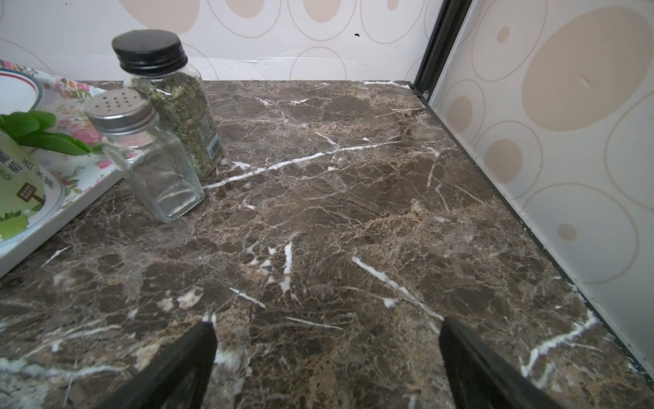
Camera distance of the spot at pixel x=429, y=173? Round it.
0.26 m
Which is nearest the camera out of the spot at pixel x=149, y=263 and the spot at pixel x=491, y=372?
the spot at pixel x=491, y=372
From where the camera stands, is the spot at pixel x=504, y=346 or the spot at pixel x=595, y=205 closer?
the spot at pixel x=504, y=346
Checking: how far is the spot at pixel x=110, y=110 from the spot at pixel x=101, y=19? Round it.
0.31 m
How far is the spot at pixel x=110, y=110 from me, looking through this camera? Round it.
0.14 m
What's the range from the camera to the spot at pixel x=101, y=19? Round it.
0.31 m
